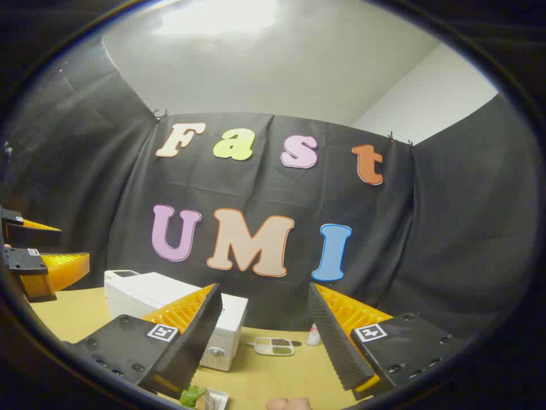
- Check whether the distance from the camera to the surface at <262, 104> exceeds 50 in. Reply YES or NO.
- YES.
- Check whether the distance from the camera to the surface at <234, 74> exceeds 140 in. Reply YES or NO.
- NO.
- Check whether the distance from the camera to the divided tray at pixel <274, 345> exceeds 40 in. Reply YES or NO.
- NO.
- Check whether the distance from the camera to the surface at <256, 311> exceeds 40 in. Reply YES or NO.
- NO.
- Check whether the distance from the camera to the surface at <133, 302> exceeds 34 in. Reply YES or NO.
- NO.
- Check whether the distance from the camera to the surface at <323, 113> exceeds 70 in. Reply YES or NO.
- YES.
